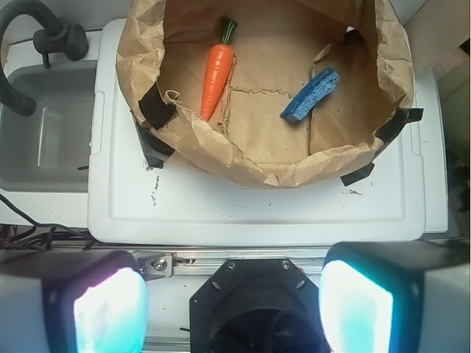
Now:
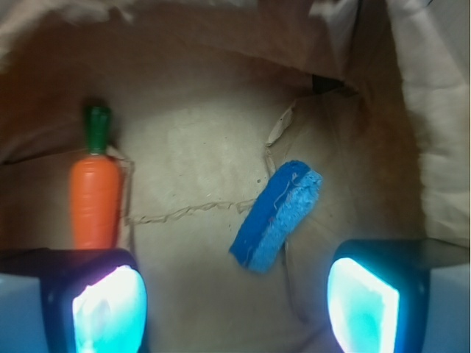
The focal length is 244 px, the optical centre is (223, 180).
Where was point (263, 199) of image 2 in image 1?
[307, 86]
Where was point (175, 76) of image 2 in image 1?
[273, 16]
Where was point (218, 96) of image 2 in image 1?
[290, 35]
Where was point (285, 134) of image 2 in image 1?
[323, 60]
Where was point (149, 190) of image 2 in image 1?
[242, 75]
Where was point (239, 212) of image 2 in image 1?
[289, 97]
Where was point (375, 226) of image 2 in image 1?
[362, 120]
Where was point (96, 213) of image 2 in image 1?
[219, 73]
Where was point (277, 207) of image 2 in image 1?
[314, 86]
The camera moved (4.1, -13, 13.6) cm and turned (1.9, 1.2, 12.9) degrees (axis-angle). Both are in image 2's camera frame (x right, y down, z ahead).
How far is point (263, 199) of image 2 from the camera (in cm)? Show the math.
Same point in image 1: (307, 86)
Lens distortion: small
With the camera's turn undone = (307, 86) rotated by (-1.9, -1.2, -12.9) degrees = (279, 80)
Shift in y = 80 − 199 = -119 px
Pixels from centre = 80 − 180 = -100 px
Depth = (focal length × move down − pixels from centre × move ahead) ÷ shift = (244 × (-13) − (-100) × 13.6) ÷ (-119) = (-3172 − (-1360)) ÷ (-119) = -1812 ÷ (-119) = 15.2 cm
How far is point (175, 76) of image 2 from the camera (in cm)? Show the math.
Same point in image 1: (273, 16)
Lens distortion: too large to triangulate
Depth ≈ 15.8 cm
